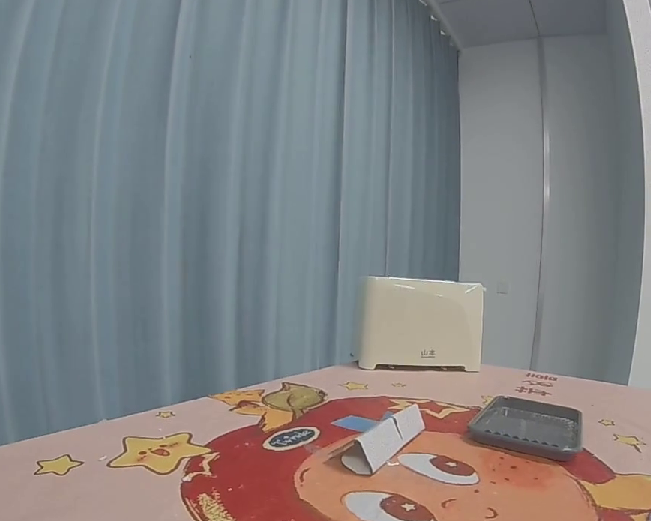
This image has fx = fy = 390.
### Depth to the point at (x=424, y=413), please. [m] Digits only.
0.406

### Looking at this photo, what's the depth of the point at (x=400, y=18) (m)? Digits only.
2.126

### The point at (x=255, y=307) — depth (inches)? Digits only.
49.2

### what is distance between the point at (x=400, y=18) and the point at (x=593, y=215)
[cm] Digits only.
167.8

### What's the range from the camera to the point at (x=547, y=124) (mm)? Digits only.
2595

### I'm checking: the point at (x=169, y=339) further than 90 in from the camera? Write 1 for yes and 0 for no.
0

